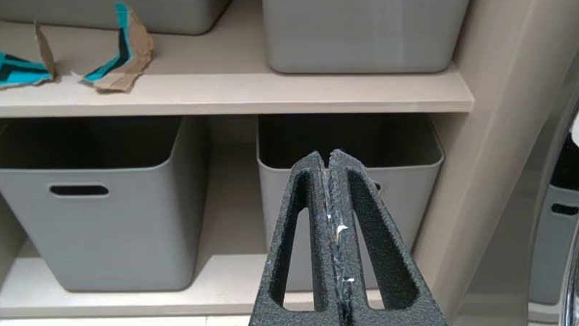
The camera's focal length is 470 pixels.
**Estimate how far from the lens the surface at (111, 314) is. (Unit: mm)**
814 millimeters

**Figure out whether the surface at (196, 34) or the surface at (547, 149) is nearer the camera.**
The surface at (547, 149)

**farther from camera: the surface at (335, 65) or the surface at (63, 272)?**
The surface at (63, 272)

